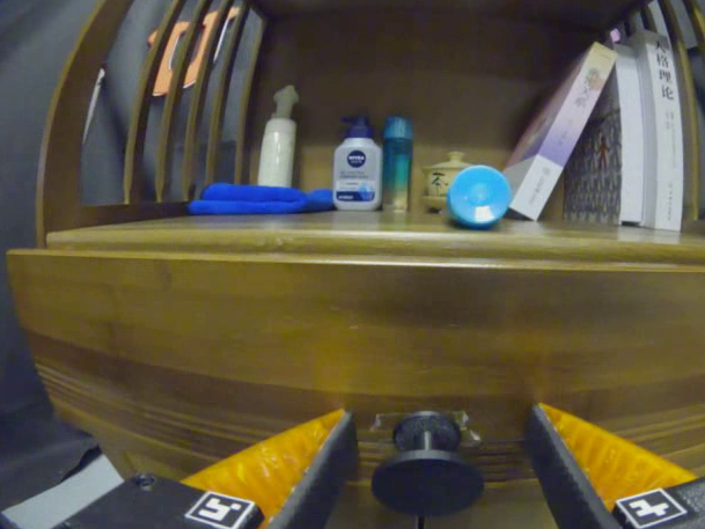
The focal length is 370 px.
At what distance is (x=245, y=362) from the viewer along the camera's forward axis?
5.77 inches

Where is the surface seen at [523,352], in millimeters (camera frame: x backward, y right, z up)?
(-125, 63, -38)

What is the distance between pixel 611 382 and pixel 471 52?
50.4 cm

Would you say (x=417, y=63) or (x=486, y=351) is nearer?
(x=486, y=351)

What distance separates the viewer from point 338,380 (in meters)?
0.140

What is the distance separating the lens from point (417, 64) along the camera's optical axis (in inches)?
17.35

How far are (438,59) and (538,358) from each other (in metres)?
0.482

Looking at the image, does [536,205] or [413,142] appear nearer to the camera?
[536,205]

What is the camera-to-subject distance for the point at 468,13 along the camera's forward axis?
40.5 cm

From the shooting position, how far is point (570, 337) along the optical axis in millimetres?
121

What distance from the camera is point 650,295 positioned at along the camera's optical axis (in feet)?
0.365

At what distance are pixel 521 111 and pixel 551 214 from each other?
0.171 metres

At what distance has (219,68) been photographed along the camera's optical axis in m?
0.386

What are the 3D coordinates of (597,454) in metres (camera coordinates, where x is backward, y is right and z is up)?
(-0.086, 0.075, -0.073)

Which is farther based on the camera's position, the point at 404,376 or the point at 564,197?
the point at 564,197

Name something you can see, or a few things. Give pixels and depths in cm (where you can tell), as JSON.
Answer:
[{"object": "folded blue cloth", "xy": [258, 198], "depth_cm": 37.3}, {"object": "small jar", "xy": [446, 179]}, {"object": "wooden countertop", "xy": [675, 247]}, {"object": "white spray bottle", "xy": [278, 137], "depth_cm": 45.1}, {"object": "teal bottle", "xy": [396, 162], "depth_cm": 45.0}, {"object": "dark round knob", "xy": [427, 467], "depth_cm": 10.0}]

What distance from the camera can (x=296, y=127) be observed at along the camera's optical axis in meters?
0.489

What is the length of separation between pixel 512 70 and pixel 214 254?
48.6cm
